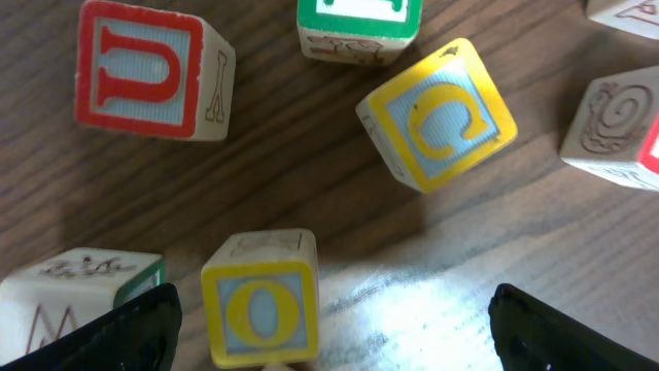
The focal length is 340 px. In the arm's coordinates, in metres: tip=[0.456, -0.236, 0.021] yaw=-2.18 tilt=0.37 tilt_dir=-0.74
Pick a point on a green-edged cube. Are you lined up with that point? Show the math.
Green-edged cube: at (71, 299)
Where the gripper would land: (327, 294)
Offset right in the image ≈ -0.067 m
Offset up in the image ≈ 0.004 m
Image right, in the arm's axes = (cos(yaw), sin(yaw)) = (cos(-2.18), sin(-2.18)) = (-0.572, -0.820)
Image up, in the arm's axes = (-sin(yaw), cos(yaw)) = (0.820, -0.572)
Move = offset right * image right + offset up * image up = -0.067 * (-0.572, -0.820) + 0.004 * (0.820, -0.572) = (0.042, 0.053) m
Target = tip + move = (0.456, -0.236) + (0.042, 0.053) = (0.498, -0.183) m
Length of the move = sqrt(0.042^2 + 0.053^2) = 0.068 m
Lined up (within 0.02 m)? 0.068 >= 0.02, so no
